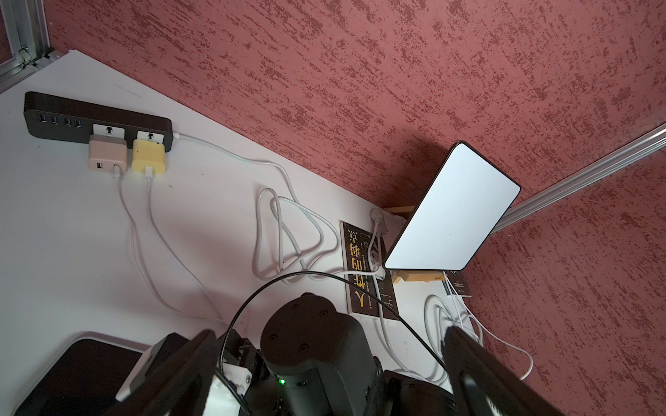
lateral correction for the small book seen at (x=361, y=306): Right
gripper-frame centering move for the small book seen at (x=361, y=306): Right: 6.6 centimeters; down: 31.0 centimeters
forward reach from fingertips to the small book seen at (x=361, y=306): 28.6 centimeters
